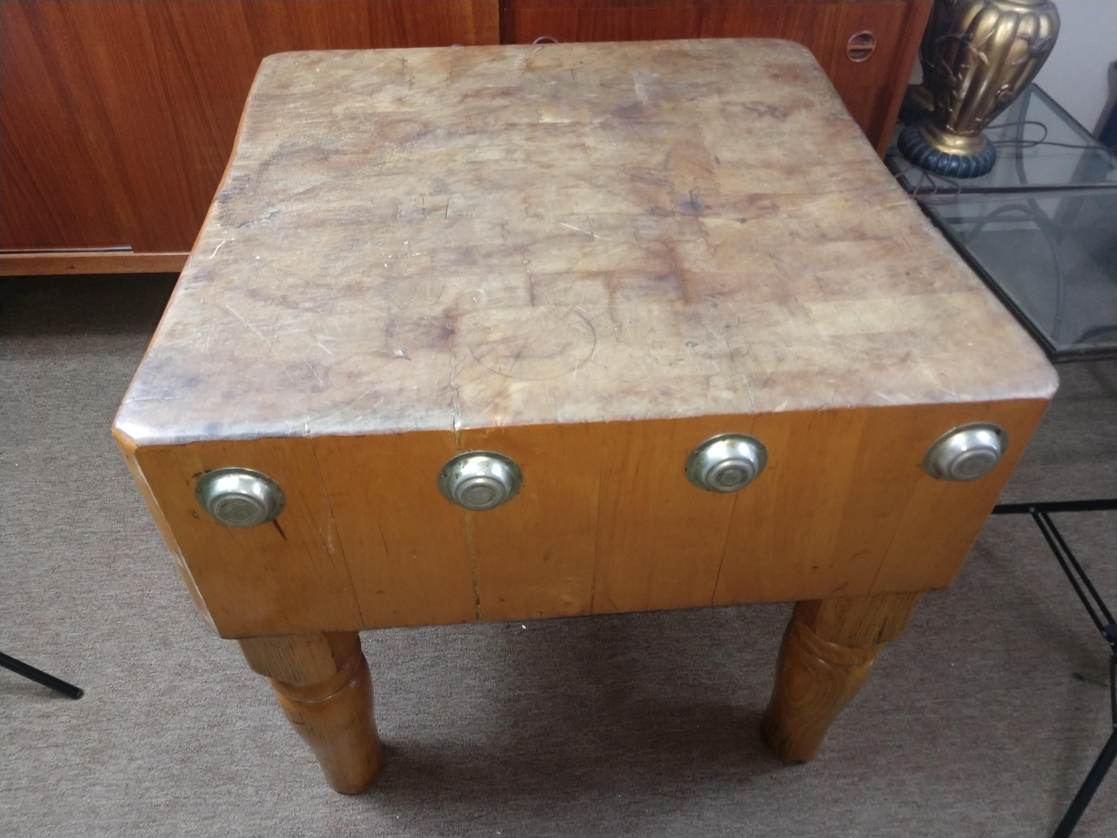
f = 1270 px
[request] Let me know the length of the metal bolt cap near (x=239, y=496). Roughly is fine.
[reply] It's about 64 mm long.
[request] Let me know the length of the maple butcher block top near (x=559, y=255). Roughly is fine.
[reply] It's about 592 mm long.
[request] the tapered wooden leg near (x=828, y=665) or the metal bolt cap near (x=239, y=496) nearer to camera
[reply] That would be the metal bolt cap.
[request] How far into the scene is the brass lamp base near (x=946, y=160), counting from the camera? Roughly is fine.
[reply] Estimated at 1540 mm.
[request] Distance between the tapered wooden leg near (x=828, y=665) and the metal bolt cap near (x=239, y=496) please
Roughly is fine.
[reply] Estimated: 558 mm.
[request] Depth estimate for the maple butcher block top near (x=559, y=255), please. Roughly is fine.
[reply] 1003 mm.
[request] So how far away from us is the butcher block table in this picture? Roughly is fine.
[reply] 905 mm, roughly.
